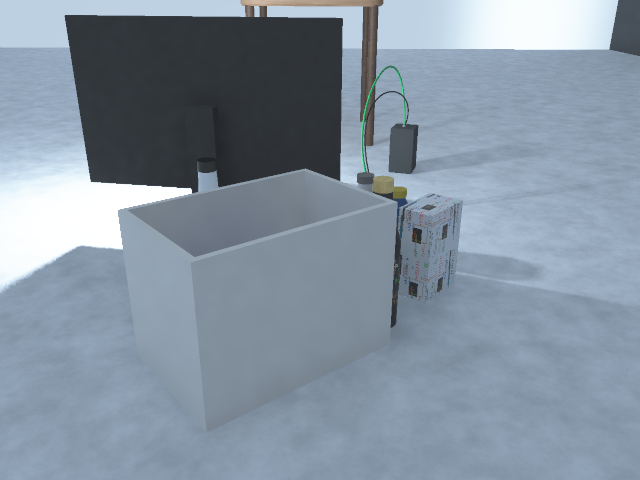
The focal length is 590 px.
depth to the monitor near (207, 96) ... 1.082 m
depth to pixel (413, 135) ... 1.607 m
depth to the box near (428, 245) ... 0.933 m
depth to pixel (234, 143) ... 1.108 m
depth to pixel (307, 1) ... 1.773 m
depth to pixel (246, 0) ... 1.779 m
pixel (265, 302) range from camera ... 0.683 m
